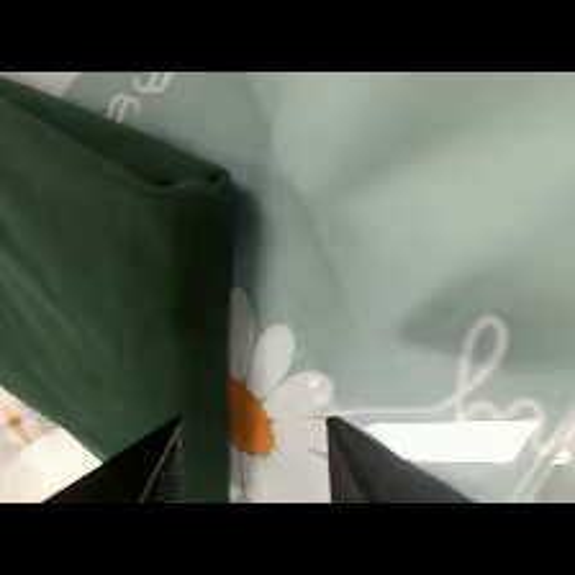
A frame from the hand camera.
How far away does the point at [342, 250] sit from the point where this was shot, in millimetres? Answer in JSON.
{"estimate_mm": 159}
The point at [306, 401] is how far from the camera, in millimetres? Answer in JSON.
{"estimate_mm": 204}
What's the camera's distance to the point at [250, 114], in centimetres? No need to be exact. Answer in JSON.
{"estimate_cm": 16}
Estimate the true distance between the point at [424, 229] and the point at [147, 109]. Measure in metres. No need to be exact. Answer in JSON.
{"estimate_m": 0.10}
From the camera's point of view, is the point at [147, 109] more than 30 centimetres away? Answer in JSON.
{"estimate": false}
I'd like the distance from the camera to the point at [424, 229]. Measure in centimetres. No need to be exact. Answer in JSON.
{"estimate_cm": 14}
